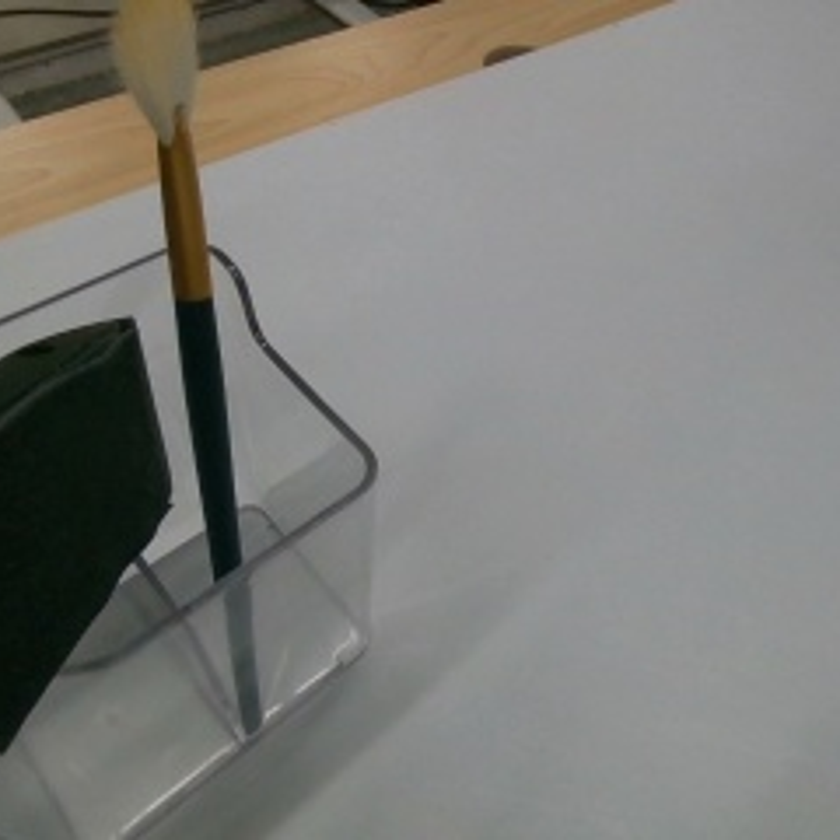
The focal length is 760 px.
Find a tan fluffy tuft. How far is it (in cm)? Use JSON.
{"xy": [155, 36], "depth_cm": 12.3}
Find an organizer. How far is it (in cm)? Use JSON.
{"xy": [134, 729], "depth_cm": 13.8}
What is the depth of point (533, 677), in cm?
20.9
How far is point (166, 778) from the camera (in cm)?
17.3
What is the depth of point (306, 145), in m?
0.339
